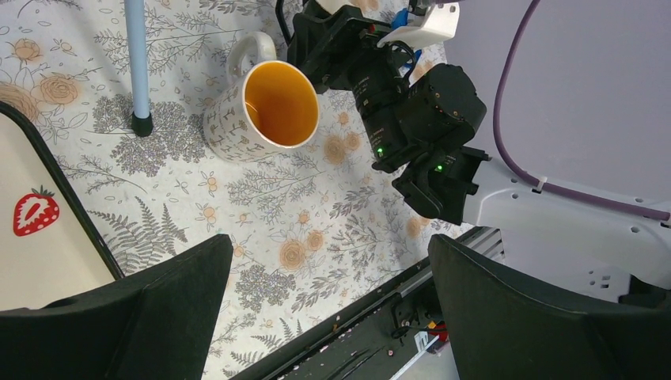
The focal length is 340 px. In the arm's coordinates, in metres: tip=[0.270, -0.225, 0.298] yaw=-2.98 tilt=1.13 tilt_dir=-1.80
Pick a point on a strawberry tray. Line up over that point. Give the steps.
Strawberry tray: pixel (57, 260)
Where the gripper would land: (168, 234)
Gap right in the image ≈ -0.093 m
Gap up in the image ≈ -0.024 m
Image right, in the arm's axes = (cos(yaw), sin(yaw)) = (cos(-2.98), sin(-2.98)) = (-0.987, -0.161)
Image up, in the arm's axes = (-sin(yaw), cos(yaw)) = (0.161, -0.987)
Move = gap right × image right + gap up × image up = -0.093 × (-0.987, -0.161) + (-0.024) × (0.161, -0.987) = (0.088, 0.039) m
New position = tip + move = (0.270, -0.225) + (0.088, 0.039) = (0.358, -0.186) m
Length of the move = √(0.088² + 0.039²) = 0.096 m
Lined up already (within 0.02 m)? 0.096 ≥ 0.02, so no
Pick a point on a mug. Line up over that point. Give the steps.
Mug: pixel (262, 116)
Where the gripper would land: (168, 234)
Gap right in the image ≈ 0.096 m
Gap up in the image ≈ 0.146 m
Image right, in the arm's axes = (cos(yaw), sin(yaw)) = (cos(-2.98), sin(-2.98)) = (-0.987, -0.161)
Image up, in the arm's axes = (-sin(yaw), cos(yaw)) = (0.161, -0.987)
Move = gap right × image right + gap up × image up = 0.096 × (-0.987, -0.161) + 0.146 × (0.161, -0.987) = (-0.071, -0.160) m
New position = tip + move = (0.270, -0.225) + (-0.071, -0.160) = (0.199, -0.385) m
Length of the move = √((-0.071)² + (-0.160)²) = 0.175 m
Lined up already (within 0.02 m)? 0.175 ≥ 0.02, so no
